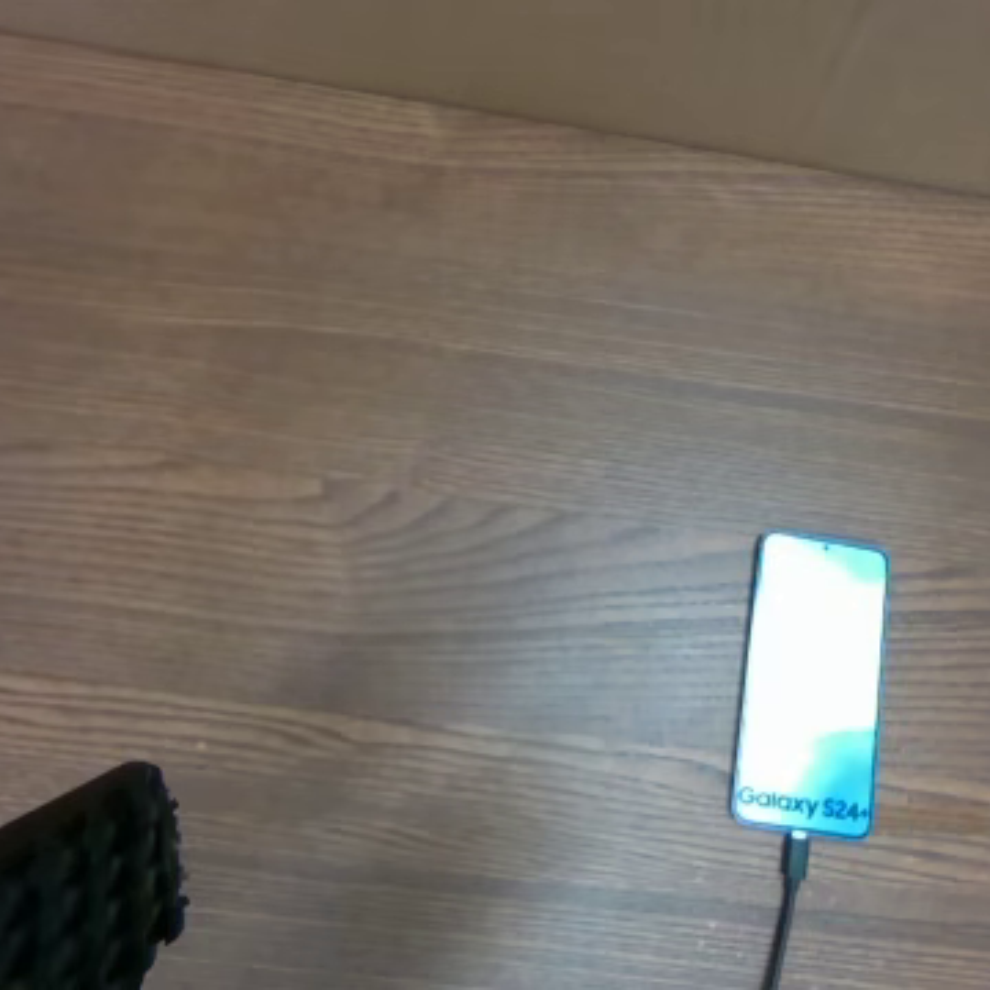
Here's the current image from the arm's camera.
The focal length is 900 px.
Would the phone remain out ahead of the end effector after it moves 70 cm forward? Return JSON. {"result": false}
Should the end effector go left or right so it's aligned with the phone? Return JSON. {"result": "right"}
